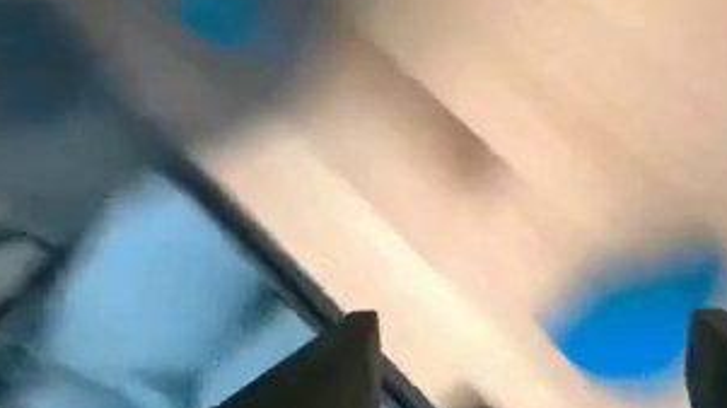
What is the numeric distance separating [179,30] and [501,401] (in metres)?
0.164

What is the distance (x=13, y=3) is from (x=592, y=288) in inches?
9.10

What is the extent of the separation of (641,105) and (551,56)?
2.5 cm

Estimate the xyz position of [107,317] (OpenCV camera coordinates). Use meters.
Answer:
(-0.237, 0.106, 0.761)

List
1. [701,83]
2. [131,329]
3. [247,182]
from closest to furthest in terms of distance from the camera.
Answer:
[701,83] < [247,182] < [131,329]

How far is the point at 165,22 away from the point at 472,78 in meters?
0.124

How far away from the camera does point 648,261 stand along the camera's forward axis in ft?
0.625

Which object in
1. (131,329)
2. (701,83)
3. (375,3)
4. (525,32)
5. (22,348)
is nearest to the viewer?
(701,83)

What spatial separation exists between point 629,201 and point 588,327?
0.109ft

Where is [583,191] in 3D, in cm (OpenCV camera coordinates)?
(5.7, -0.3, 19.6)

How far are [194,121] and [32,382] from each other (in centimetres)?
58.9

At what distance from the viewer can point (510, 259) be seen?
218mm

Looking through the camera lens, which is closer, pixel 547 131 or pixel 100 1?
pixel 547 131

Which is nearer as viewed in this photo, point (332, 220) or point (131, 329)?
point (332, 220)

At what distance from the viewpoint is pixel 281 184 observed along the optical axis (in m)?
0.268

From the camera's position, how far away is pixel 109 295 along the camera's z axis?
0.761 metres

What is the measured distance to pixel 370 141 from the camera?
236mm

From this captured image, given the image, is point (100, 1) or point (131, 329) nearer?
point (100, 1)

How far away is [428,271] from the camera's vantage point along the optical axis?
23.9 centimetres

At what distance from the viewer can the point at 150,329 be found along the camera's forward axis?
0.749 m

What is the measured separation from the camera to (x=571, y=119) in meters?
0.191

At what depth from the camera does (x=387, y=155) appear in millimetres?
234

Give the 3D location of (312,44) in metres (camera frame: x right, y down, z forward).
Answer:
(-0.014, -0.048, 0.236)
